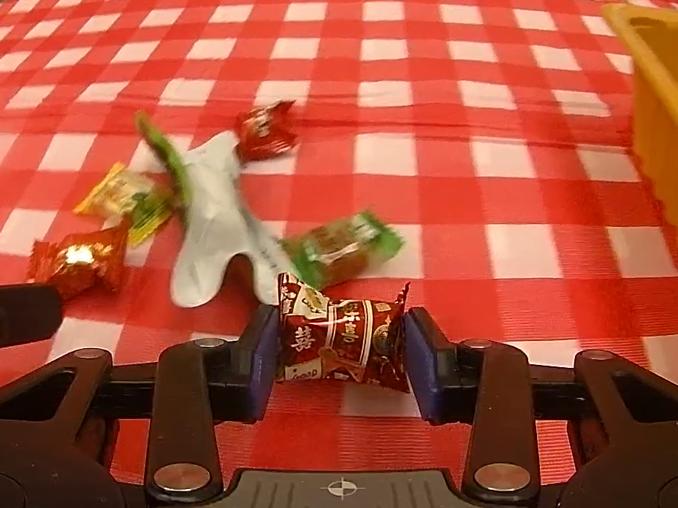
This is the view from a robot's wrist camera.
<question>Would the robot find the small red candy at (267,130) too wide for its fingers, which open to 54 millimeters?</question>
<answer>No</answer>
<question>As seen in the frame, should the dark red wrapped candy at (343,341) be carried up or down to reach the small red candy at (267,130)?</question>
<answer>up</answer>
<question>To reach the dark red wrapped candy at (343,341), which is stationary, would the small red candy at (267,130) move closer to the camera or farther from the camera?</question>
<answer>closer</answer>
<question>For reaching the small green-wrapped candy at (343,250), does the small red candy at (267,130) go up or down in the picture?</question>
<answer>down</answer>
